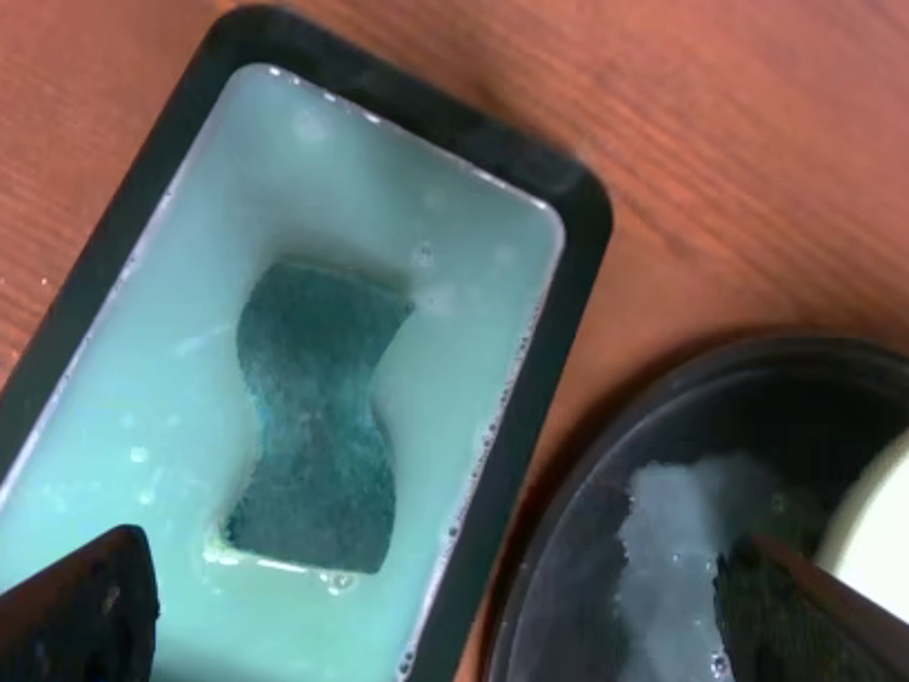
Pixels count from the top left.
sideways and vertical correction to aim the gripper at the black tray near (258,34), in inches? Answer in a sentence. Centering the claw on the black tray near (258,34) means moving it 3.0 inches to the left and 1.7 inches up.
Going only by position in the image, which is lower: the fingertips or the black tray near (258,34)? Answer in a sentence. In the image, the fingertips appear lower than the black tray near (258,34).
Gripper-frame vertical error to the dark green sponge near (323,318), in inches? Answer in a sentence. The up/down move of the end effector in its own frame that lines it up with the dark green sponge near (323,318) is 2.2 inches down.
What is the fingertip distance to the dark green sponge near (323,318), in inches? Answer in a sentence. The separation between the fingertips and the dark green sponge measures 7.8 inches.
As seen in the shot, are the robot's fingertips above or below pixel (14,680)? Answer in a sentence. In the shot, the robot's fingertips are above pixel (14,680).
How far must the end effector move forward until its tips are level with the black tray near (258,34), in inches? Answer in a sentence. The approach-axis offset between the TCP and the black tray near (258,34) is 10.2 inches.
